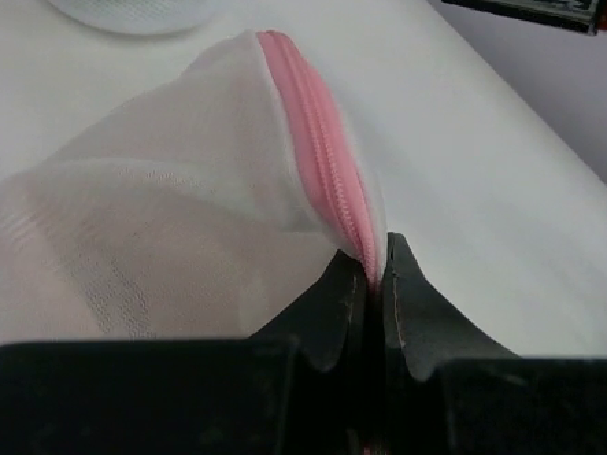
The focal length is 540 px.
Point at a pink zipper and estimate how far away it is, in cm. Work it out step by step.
Location: (324, 154)
Edge pixels: (298, 166), (350, 149)
Span in the image = √((350 - 298)² + (166 - 149)²) = 55 px
Physical span ≈ 1.2 cm
Depth = focal length × physical span / span in the image = 540 × 1.2 / 55 = 11.8 cm
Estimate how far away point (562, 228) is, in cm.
59.8
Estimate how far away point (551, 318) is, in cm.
50.9
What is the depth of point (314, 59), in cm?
55.2
